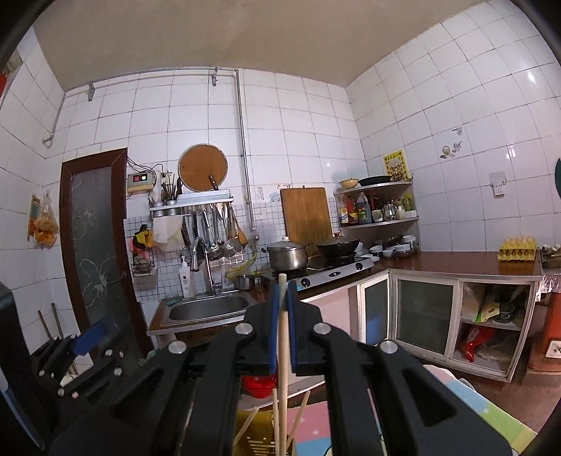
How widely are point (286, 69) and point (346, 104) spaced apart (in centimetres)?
83.6

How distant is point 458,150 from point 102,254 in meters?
2.816

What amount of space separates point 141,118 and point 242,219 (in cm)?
120.2

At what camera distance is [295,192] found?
1.770m

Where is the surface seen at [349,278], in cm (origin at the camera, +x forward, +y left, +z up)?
(131.7, -43.9, -30.8)

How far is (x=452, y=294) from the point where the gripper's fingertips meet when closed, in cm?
131.7

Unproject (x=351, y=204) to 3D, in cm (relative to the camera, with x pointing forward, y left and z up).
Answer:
(191.2, -64.2, 23.6)

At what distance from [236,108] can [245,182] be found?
68.9cm

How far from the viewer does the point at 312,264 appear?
58.27 inches

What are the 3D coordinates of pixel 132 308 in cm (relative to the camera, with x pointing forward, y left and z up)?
(121.8, 108.4, -56.5)

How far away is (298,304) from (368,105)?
2.498 metres

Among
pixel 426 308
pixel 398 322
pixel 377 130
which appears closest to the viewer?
pixel 426 308

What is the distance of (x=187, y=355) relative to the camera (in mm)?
62

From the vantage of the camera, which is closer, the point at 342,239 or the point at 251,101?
the point at 342,239

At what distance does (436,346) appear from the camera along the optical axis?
39.67 inches

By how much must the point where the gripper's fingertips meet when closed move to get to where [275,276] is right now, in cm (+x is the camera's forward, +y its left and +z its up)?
(118.3, 3.8, -24.6)

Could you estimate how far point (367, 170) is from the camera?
85.16 inches

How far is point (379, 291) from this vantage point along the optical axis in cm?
135.4

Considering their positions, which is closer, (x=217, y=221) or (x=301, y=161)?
(x=217, y=221)

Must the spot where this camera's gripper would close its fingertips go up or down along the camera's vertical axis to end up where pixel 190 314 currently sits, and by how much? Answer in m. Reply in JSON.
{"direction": "down", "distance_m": 0.407}

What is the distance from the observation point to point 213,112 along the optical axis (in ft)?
5.034

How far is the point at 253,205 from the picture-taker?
1.627 meters

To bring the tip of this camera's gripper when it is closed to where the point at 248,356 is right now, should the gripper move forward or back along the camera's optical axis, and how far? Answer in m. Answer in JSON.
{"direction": "back", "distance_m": 0.061}

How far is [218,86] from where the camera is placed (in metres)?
1.553

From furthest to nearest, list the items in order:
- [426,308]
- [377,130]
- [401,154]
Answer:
[377,130]
[401,154]
[426,308]

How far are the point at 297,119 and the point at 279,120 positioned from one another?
0.201m

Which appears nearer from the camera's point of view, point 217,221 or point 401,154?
point 217,221
